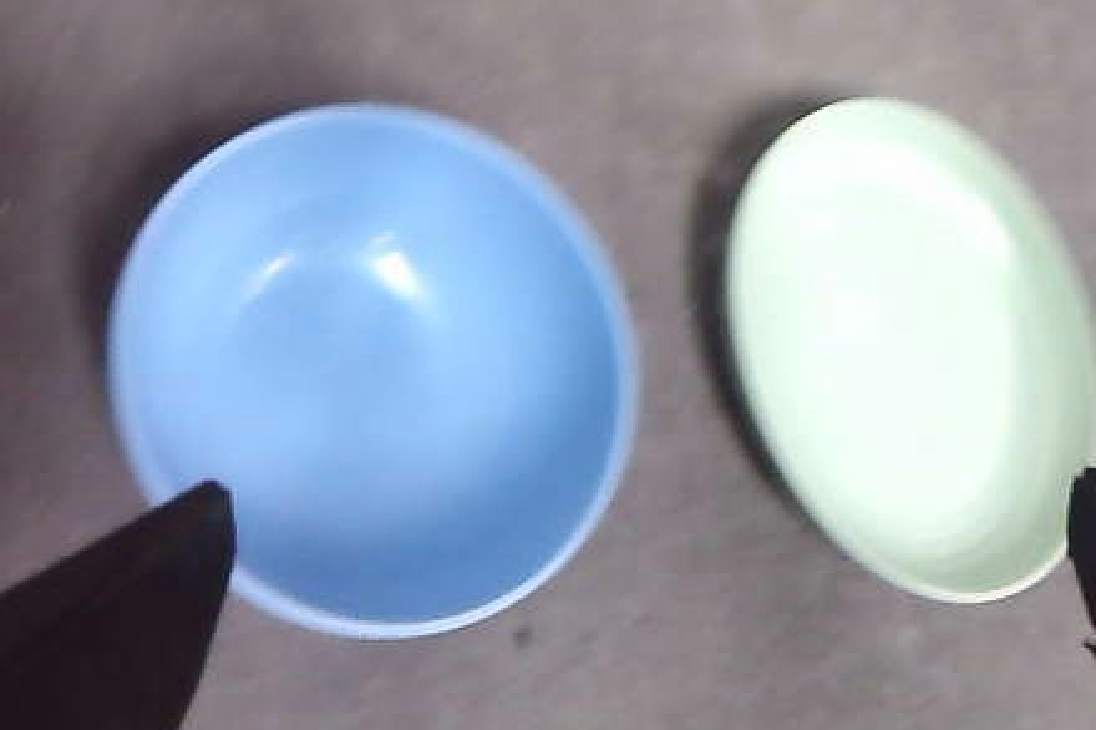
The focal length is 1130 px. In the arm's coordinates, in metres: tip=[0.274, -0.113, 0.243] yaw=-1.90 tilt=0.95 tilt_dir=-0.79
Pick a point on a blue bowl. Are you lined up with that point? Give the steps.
Blue bowl: pixel (374, 327)
Where the gripper would land if lowered vertically: (208, 675)
Error right in the image ≈ 0.030 m
Error up in the image ≈ 0.099 m
Image right, in the arm's axes = (cos(yaw), sin(yaw)) = (cos(-1.90), sin(-1.90)) = (-0.323, -0.946)
Image up, in the arm's axes = (-sin(yaw), cos(yaw)) = (0.946, -0.323)
Move = error right × image right + error up × image up = 0.030 × (-0.323, -0.946) + 0.099 × (0.946, -0.323) = (0.084, -0.060) m
Goal = tip + move = (0.274, -0.113) + (0.084, -0.060) = (0.358, -0.173) m
Distance to move = √(0.084² + (-0.060)²) = 0.103 m
Lined up (within 0.02 m)? 0.103 ≥ 0.02, so no
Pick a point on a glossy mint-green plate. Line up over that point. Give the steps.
Glossy mint-green plate: pixel (917, 352)
Where the gripper would land if lowered vertically: (208, 675)
Error right in the image ≈ 0.256 m
Error up in the image ≈ 0.134 m
Image right, in the arm's axes = (cos(yaw), sin(yaw)) = (cos(-1.90), sin(-1.90)) = (-0.323, -0.946)
Image up, in the arm's axes = (-sin(yaw), cos(yaw)) = (0.946, -0.323)
Move = error right × image right + error up × image up = 0.256 × (-0.323, -0.946) + 0.134 × (0.946, -0.323) = (0.044, -0.285) m
Goal = tip + move = (0.274, -0.113) + (0.044, -0.285) = (0.318, -0.398) m
Distance to move = √(0.044² + (-0.285)²) = 0.288 m
Lined up to begin with (within 0.02 m)? 0.288 ≥ 0.02, so no
